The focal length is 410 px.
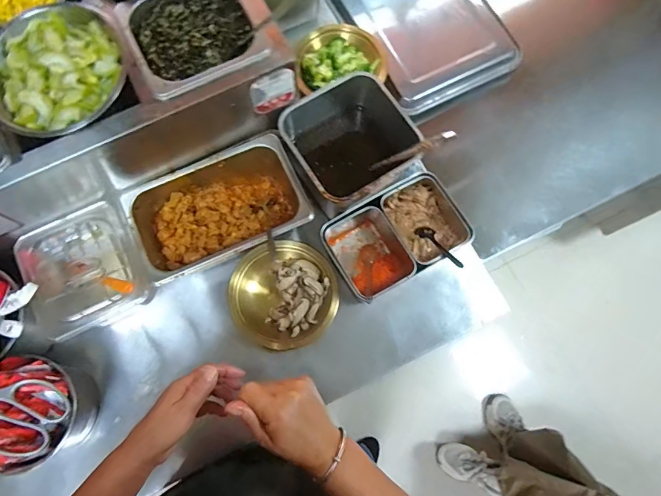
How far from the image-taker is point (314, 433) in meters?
0.382

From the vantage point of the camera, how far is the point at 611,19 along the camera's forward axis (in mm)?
987

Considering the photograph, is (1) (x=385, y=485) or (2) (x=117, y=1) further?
(2) (x=117, y=1)

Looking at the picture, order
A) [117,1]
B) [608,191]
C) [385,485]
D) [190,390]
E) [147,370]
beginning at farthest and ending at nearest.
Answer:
[608,191] → [147,370] → [117,1] → [190,390] → [385,485]

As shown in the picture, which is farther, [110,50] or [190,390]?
[110,50]

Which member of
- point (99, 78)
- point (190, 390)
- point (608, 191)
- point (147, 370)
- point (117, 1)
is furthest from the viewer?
point (608, 191)

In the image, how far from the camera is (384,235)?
725 millimetres

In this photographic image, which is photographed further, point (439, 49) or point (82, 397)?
point (439, 49)

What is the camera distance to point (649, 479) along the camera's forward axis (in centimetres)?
136.4

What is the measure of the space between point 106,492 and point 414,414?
1.159m

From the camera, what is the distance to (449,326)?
681mm

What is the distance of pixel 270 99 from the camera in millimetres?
604

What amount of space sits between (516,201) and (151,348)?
0.718m

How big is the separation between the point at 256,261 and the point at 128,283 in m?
0.195

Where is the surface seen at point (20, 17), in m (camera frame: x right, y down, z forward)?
(-0.395, -0.292, 0.532)

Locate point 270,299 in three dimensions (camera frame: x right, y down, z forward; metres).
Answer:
(-0.100, 0.087, 0.675)

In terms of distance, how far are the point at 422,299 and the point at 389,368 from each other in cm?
12.9

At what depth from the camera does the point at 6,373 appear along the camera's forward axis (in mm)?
531

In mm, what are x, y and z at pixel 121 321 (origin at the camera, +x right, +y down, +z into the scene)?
(-349, 124, 670)

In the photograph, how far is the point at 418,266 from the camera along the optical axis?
648mm

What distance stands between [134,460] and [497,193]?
74.5cm

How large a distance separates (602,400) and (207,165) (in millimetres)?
1631

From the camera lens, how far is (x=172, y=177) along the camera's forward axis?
2.119 feet
